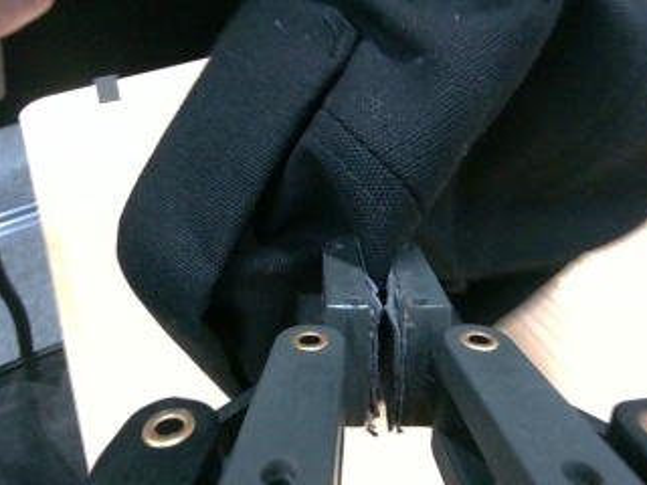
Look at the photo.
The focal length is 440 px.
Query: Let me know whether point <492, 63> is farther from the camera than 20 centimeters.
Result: No.
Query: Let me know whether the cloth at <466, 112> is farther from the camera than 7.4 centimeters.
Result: Yes.
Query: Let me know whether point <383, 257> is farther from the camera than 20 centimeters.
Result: No.
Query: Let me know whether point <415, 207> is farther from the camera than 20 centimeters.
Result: No.
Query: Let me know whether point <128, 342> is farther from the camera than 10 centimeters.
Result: Yes.
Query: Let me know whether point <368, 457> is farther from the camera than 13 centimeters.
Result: Yes.
